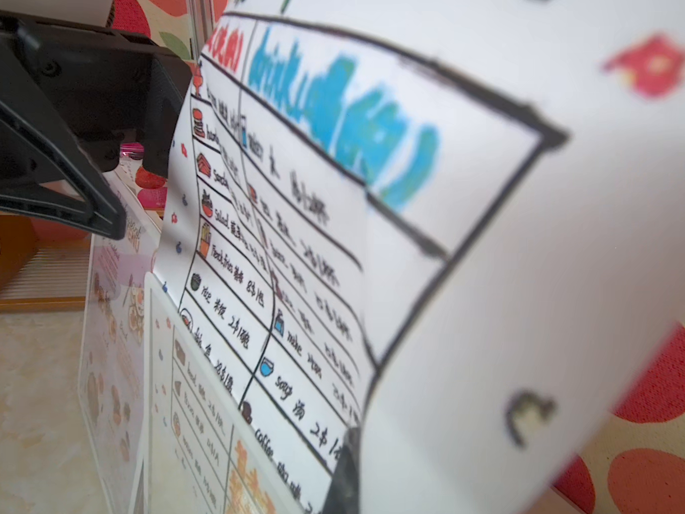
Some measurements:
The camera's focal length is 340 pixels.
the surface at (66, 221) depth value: 15.0 centimeters
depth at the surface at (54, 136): 13.3 centimeters
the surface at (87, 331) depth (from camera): 43.6 centimeters
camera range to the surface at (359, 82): 5.8 centimeters
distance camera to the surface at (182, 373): 20.6 centimeters
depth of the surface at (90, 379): 43.1 centimeters
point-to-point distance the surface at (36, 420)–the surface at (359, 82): 59.8 centimeters
